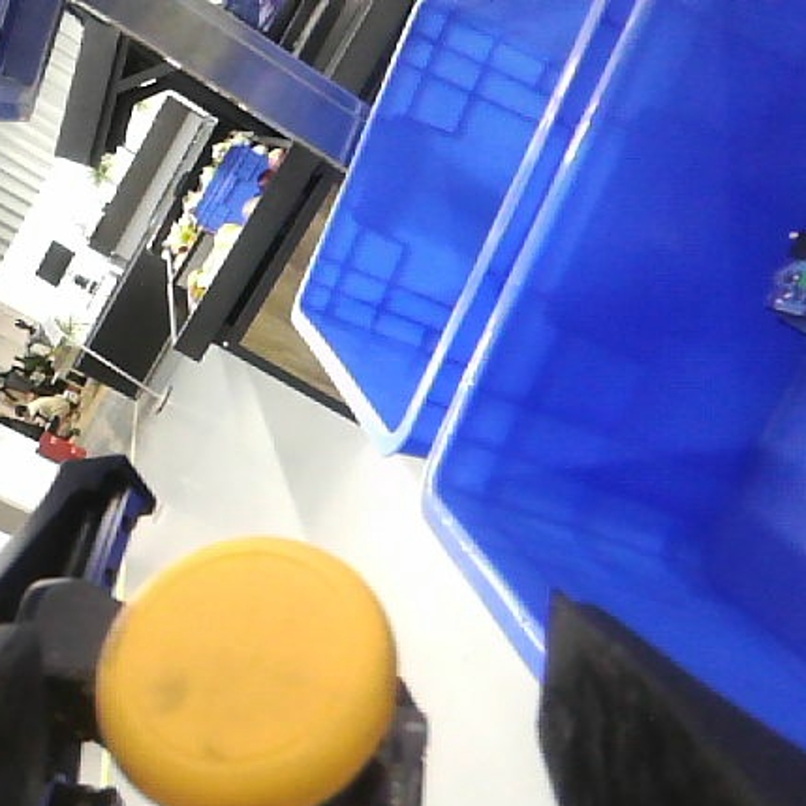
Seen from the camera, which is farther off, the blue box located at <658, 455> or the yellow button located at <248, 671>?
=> blue box
